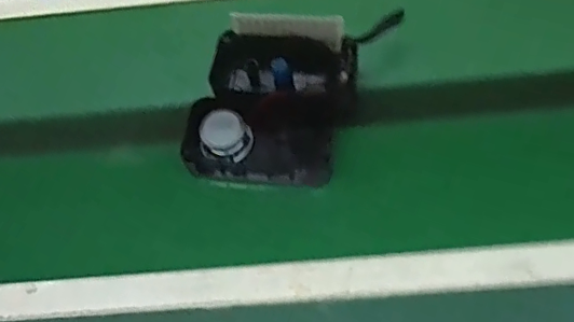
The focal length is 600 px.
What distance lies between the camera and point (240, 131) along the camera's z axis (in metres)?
0.72

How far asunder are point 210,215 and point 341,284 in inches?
12.33

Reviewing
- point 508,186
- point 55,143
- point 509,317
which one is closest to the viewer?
point 509,317

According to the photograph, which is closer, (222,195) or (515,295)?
(515,295)

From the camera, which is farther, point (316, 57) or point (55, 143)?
point (55, 143)

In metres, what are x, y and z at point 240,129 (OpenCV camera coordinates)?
(-0.056, -0.037, 0.716)

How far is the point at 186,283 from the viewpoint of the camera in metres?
0.69

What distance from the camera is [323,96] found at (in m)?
0.73

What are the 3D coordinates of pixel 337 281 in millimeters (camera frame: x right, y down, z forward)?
(55, 132, 663)

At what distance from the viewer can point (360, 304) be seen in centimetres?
64.3

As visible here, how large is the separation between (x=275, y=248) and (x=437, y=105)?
32.1 cm

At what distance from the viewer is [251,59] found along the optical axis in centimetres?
76.3

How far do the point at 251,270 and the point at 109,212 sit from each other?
335 mm

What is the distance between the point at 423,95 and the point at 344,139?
0.351ft

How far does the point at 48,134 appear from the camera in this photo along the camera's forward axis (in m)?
0.88

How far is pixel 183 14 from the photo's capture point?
908 millimetres

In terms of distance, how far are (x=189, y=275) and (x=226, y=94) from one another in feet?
0.72

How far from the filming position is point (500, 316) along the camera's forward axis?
2.078ft

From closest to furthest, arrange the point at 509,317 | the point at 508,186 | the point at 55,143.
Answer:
the point at 509,317
the point at 508,186
the point at 55,143

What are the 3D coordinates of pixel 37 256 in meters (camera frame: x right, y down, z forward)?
(-0.374, 0.143, 0.910)

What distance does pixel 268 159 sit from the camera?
736 mm

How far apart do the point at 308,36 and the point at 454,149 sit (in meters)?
0.23

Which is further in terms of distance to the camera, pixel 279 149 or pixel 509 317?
pixel 279 149
